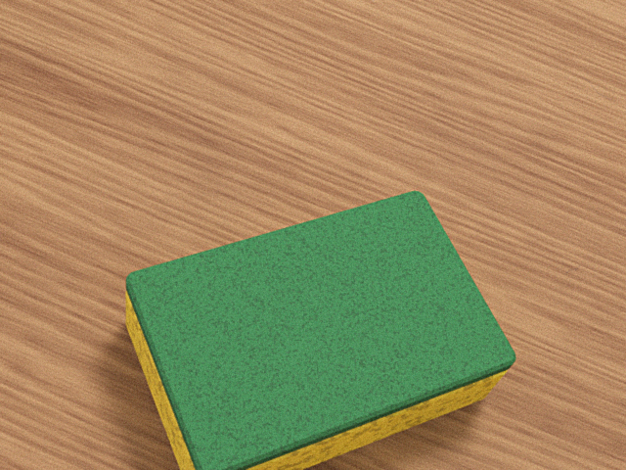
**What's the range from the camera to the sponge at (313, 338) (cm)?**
About 27.1 centimetres

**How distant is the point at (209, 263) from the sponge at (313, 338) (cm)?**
About 3.8 centimetres

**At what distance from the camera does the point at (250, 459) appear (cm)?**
About 24.9 centimetres

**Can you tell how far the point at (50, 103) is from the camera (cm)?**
About 33.6 centimetres

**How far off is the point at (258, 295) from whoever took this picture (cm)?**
About 27.5 centimetres

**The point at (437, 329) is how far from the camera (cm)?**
About 28.0 centimetres

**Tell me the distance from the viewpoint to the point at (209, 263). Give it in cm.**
About 27.8 centimetres

